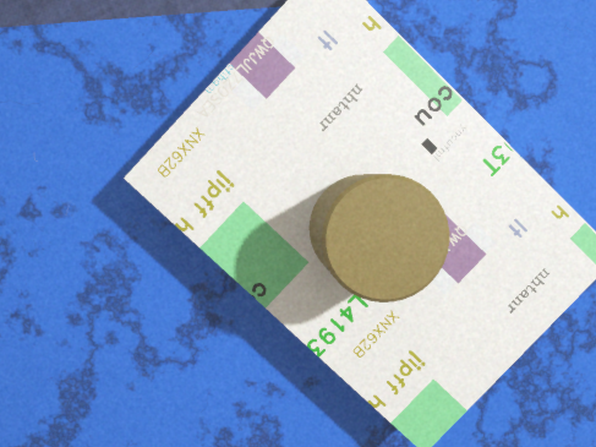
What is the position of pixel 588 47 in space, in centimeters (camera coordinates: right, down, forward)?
(14.1, -8.6, 29.5)

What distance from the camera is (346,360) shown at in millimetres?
268

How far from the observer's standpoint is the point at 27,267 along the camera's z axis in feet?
0.919

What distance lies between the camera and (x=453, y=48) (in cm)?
28.9

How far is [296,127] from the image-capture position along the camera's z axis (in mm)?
257

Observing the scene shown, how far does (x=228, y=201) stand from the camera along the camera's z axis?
25.7 centimetres

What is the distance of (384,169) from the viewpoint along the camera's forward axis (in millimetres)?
262

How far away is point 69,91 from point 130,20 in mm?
44

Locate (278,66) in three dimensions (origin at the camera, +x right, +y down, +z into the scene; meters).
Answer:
(-0.008, -0.067, 0.254)

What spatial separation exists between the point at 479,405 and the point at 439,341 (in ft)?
0.197

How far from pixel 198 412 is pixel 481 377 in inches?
5.41

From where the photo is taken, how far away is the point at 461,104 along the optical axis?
262 millimetres

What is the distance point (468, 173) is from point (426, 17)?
8.1 cm

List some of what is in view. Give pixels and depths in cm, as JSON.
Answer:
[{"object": "book", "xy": [338, 125], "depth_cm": 25.8}, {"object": "cylinder", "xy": [379, 235], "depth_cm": 21.6}]

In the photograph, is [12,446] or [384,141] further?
[12,446]

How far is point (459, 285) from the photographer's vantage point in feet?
0.883
